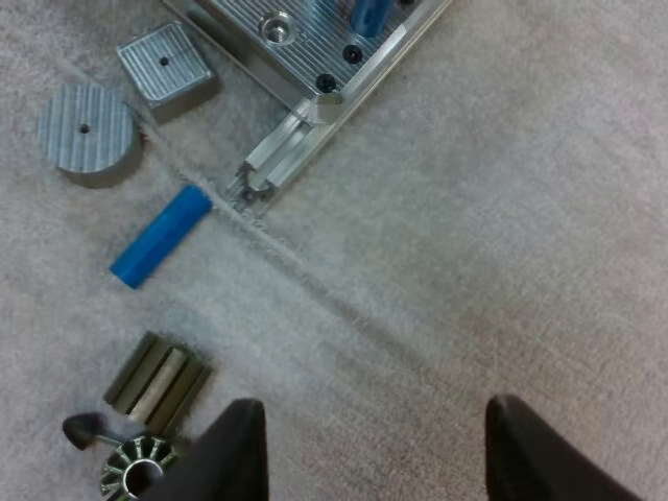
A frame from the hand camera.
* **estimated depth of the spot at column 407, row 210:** 15.2 inches
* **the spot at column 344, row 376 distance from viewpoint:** 14.3 inches
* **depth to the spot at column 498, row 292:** 15.2 inches
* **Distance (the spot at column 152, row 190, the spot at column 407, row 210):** 5.9 inches
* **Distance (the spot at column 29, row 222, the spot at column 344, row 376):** 7.7 inches
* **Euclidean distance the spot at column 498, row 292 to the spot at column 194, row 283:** 7.1 inches
